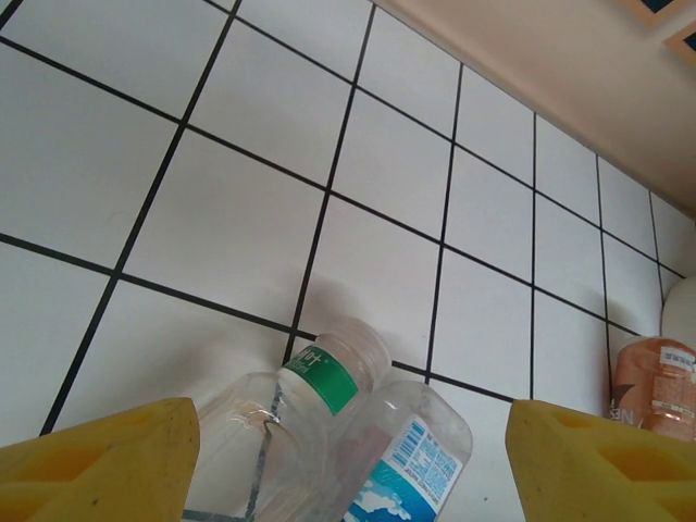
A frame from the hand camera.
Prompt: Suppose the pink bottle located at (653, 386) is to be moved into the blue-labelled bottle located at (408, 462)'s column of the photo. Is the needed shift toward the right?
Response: No.

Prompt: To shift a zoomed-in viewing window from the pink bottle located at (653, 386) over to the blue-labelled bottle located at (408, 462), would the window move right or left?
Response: Left.

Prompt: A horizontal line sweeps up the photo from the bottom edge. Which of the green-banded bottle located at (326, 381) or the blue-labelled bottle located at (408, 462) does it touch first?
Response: The blue-labelled bottle.

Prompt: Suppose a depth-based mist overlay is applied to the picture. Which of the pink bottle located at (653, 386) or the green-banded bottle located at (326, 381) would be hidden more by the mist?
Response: The pink bottle.

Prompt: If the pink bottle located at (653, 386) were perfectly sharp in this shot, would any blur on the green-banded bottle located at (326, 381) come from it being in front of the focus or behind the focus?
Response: In front of the focus.

